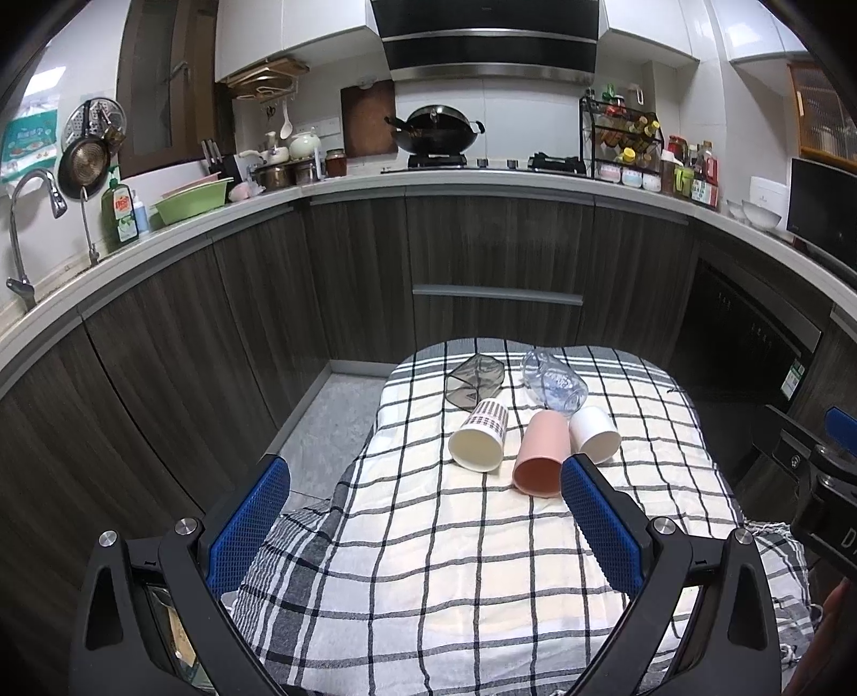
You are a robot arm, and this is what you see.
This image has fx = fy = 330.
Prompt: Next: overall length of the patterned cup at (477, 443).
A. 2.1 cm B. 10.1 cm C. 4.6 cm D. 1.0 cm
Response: B. 10.1 cm

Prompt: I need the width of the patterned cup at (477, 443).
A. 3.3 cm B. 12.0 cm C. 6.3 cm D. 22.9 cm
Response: C. 6.3 cm

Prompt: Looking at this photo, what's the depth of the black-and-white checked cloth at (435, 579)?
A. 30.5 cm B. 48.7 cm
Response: A. 30.5 cm

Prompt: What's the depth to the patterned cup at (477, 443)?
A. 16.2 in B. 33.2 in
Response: A. 16.2 in

